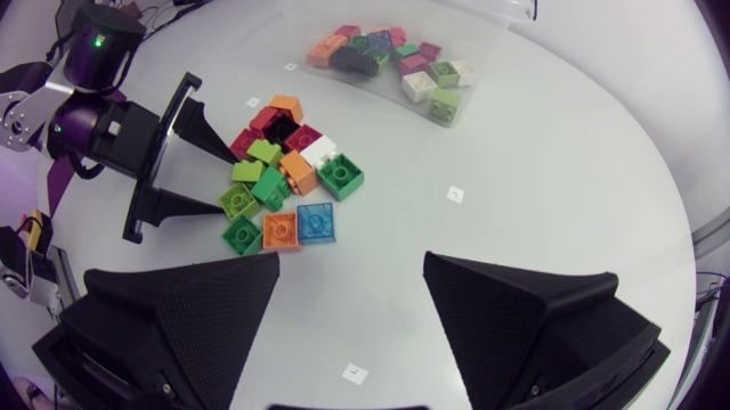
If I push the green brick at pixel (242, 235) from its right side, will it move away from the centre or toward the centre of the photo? away from the centre
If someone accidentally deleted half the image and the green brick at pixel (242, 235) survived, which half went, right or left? right
